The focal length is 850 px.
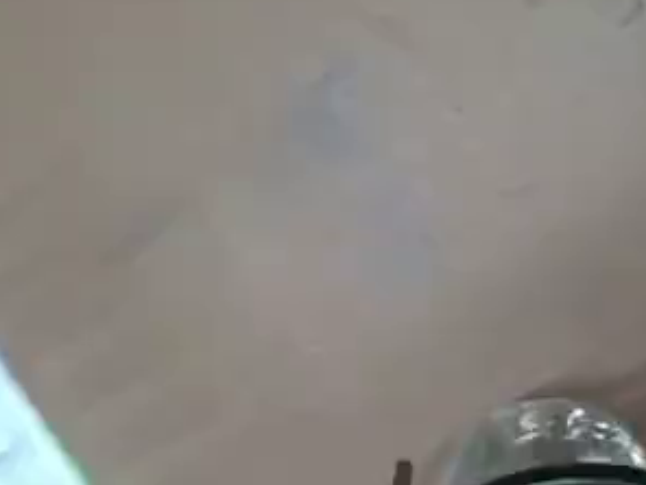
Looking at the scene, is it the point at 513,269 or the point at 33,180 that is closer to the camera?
the point at 513,269

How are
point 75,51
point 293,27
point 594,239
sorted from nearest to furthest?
1. point 594,239
2. point 293,27
3. point 75,51

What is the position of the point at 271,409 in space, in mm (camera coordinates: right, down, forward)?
(-21, 68, 344)

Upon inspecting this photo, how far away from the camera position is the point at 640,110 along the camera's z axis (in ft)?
1.004

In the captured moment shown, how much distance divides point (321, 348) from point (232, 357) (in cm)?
3.7

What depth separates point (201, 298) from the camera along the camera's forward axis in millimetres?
349

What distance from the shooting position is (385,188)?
1.082ft

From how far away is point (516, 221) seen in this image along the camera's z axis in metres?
0.318

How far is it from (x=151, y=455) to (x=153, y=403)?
2.3 centimetres

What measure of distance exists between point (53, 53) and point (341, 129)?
12.0 centimetres

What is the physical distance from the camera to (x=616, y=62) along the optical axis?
0.308m

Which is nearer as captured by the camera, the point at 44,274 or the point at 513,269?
the point at 513,269

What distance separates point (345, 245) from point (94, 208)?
0.104 metres

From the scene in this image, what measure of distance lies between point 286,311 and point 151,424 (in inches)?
3.02

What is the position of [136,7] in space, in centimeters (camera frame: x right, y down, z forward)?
(-7.0, -8.9, 35.2)

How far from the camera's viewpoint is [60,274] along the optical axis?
1.193 feet

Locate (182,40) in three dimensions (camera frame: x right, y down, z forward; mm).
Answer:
(-53, -76, 348)

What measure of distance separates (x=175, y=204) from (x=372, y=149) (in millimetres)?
82

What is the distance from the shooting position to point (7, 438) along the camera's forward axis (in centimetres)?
36.7

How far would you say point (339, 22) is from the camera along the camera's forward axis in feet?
1.091

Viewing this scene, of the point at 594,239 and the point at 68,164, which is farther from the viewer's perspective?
the point at 68,164

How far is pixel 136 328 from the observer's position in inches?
14.04

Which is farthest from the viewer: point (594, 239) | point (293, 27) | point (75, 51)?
point (75, 51)
